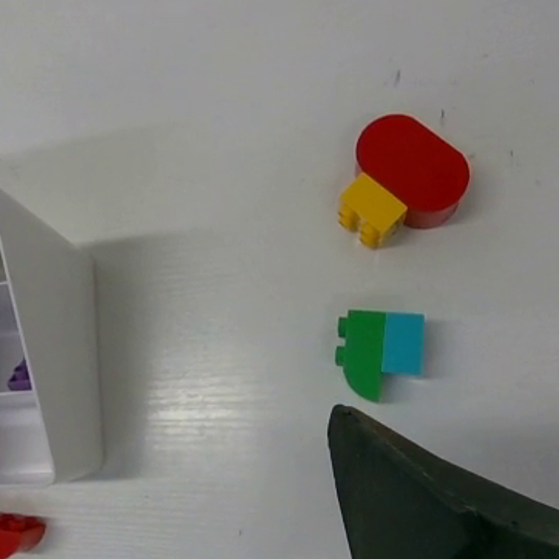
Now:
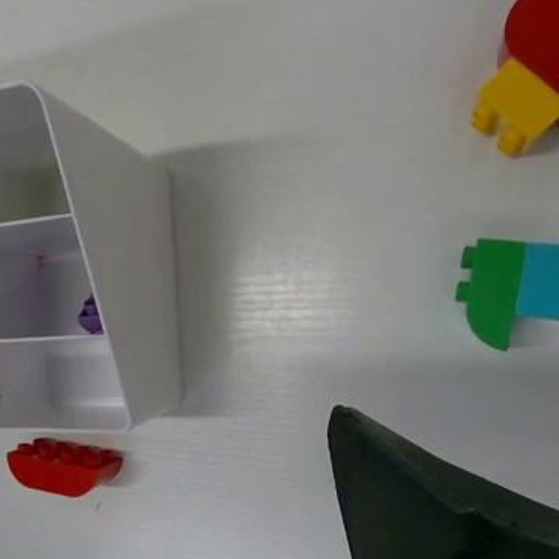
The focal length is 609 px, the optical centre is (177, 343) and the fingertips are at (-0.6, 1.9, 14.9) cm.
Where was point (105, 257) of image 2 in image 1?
[37, 321]
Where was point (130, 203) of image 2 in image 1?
[59, 280]
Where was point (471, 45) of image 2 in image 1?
[336, 163]
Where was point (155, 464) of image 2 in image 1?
[76, 528]
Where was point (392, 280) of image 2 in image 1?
[284, 349]
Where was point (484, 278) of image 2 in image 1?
[355, 341]
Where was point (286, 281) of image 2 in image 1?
[195, 353]
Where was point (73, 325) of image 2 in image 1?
[3, 389]
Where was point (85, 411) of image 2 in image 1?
[10, 473]
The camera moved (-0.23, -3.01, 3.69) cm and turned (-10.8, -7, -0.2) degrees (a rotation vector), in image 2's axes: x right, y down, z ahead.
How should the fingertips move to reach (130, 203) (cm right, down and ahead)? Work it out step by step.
In image 1: (59, 280)
Lens distortion: small
With the camera's turn undone = (59, 280) rotated by (10.8, 7, 0.2) degrees = (132, 162)
Shift in y = 162 − 203 = -41 px
Pixels from centre = 162 − 343 = -181 px
Depth = (focal length × move down − pixels from centre × move ahead) ÷ shift = (609 × (-3.01) − (-181) × 3.69) ÷ (-41) = (-1833.09 − (-667.89)) ÷ (-41) = -1165.2 ÷ (-41) = 28.4 cm
Right of the camera = (x − centre x) × depth ÷ focal length = (130 − 177) × 28.4 ÷ 609 = -2.2 cm
Down from the camera = (y − centre y) × depth ÷ focal length = (203 − 343) × 28.4 ÷ 609 = -6.5 cm
From the fingertips = (right, down, depth) − fingertips = (-2.2, -6.5, 28.4) − (-0.6, 1.9, 14.9) = (-1.6, -8.4, 13.5) cm
Would closing now pinch that exact spot? no
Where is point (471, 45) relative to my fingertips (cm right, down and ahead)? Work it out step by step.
In image 1: (336, 163)
Lens distortion: too large to triangulate
Depth by eye ≈ 28.5 cm
Right of the camera ≈ 14.0 cm
Down from the camera ≈ -14.1 cm
From the fingertips = (right, down, depth) − fingertips = (14.0, -14.1, 28.5) − (-0.6, 1.9, 14.9) = (14.6, -16.0, 13.6) cm
Would closing now pinch that exact spot? no
